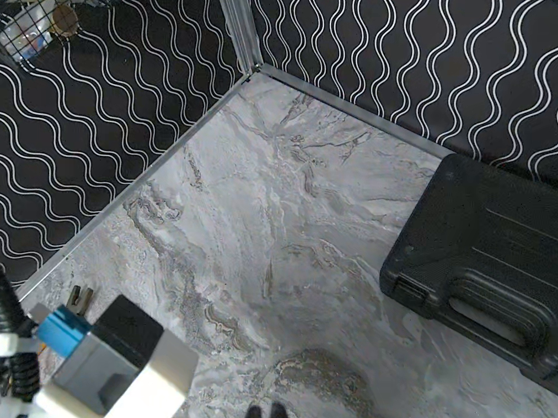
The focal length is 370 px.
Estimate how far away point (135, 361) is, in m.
0.142
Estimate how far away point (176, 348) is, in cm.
15.9
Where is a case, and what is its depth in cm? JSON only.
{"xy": [524, 277], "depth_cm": 38.4}
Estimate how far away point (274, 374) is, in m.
0.447
